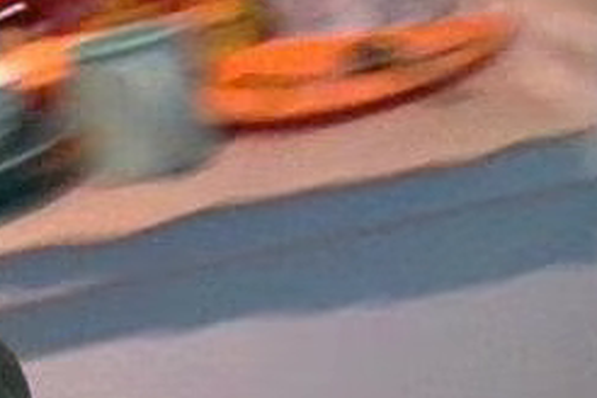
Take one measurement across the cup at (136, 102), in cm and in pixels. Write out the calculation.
Actual span ≈ 7.5 cm
Edge pixels: (72, 115), (198, 90)
Span in the image = √((198 − 72)² + (115 − 90)²) = 128 px
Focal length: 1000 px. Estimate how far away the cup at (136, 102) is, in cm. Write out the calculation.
Distance from the camera = focal length × actual span ÷ span in the image = 1000 × 7.5 ÷ 128 = 58.6 cm
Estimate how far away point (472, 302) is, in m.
0.561
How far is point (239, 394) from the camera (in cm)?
58.6
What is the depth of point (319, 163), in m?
0.528
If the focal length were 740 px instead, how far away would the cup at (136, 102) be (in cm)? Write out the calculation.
Distance from the camera = focal length × actual span ÷ span in the image = 740 × 7.5 ÷ 128 = 43.4 cm
